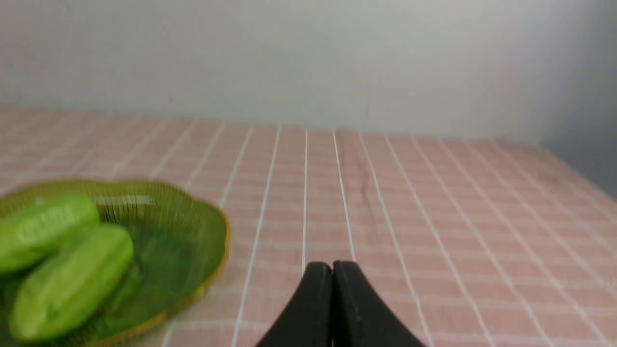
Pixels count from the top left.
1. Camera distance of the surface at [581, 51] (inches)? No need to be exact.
That's 25 inches.
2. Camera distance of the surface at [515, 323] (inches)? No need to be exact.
That's 13 inches.
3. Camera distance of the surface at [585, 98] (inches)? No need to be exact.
That's 27 inches.
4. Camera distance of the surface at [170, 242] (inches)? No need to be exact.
That's 14 inches.
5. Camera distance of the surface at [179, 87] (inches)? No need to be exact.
That's 26 inches.
